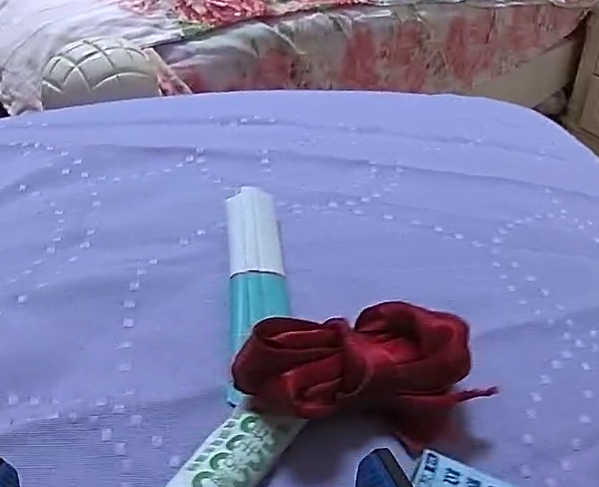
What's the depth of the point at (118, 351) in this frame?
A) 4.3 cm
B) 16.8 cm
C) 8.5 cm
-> B) 16.8 cm
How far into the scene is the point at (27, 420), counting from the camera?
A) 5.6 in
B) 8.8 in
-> A) 5.6 in
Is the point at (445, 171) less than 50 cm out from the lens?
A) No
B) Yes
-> B) Yes
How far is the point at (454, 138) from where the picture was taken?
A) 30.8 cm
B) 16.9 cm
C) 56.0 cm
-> A) 30.8 cm
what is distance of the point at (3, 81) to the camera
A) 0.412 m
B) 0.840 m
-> A) 0.412 m
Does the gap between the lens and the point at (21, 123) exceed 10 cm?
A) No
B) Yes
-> B) Yes
